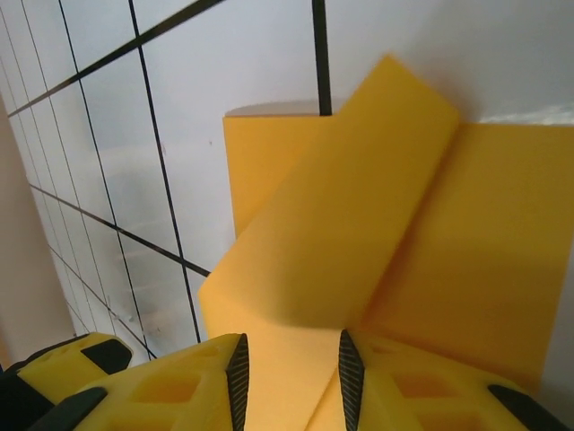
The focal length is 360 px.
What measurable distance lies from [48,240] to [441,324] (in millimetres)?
624

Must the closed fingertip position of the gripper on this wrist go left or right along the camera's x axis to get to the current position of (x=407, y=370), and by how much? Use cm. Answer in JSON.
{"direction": "right", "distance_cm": 2.2}

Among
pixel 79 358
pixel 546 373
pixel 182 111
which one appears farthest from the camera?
pixel 79 358

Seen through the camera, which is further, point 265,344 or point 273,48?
point 265,344

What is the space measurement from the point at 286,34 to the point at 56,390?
0.221 metres

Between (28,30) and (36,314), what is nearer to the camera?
(28,30)

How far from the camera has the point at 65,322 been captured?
0.638 meters

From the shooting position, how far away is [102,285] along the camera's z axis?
0.335m

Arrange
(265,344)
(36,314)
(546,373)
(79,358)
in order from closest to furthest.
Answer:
(546,373) < (265,344) < (79,358) < (36,314)

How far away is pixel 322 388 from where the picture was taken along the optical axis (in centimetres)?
10.5

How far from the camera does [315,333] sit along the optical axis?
0.099 m

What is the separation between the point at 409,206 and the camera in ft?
0.240

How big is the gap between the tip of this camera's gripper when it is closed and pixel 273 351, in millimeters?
22

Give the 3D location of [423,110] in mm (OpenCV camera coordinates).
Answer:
(26, -20, 66)

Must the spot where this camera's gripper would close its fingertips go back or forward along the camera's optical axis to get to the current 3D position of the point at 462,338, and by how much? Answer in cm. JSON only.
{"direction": "back", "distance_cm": 1.8}

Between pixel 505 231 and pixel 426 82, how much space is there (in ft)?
0.101

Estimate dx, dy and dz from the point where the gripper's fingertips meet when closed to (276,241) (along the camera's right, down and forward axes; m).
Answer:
(-0.005, -0.028, 0.004)

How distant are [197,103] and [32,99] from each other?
31.7 cm

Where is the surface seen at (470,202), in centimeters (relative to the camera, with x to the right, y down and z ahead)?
(3.5, -0.3, 6.6)

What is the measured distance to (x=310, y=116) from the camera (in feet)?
0.293

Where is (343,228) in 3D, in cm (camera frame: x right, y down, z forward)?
(1.3, 0.2, 8.3)

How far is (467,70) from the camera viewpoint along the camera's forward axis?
0.061 m

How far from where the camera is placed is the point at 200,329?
0.183 meters

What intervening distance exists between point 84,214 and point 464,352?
12.66 inches

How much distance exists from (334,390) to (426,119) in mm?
79

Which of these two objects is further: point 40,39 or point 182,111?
point 40,39

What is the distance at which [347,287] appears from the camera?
88 millimetres
